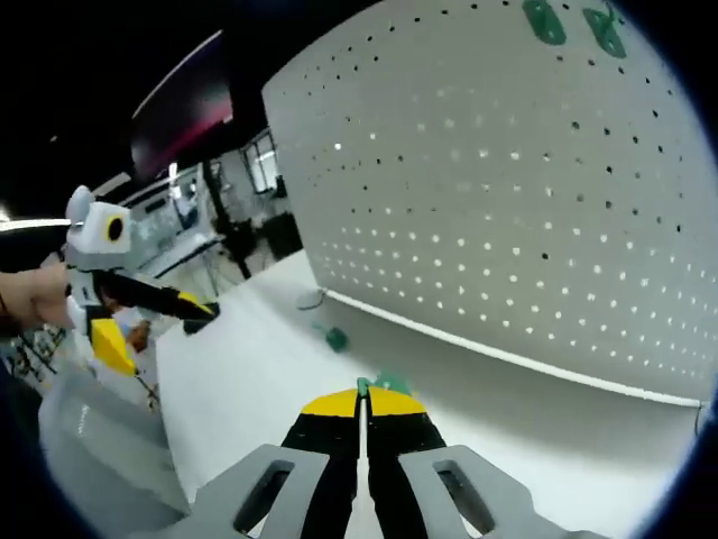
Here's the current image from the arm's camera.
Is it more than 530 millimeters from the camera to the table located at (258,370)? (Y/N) N
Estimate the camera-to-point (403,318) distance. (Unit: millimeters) Approximately 318 millimeters
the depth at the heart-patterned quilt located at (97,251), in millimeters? I don't see a heart-patterned quilt.
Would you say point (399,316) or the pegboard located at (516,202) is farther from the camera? Point (399,316)
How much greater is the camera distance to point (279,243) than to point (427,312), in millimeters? Approximately 2336 millimeters
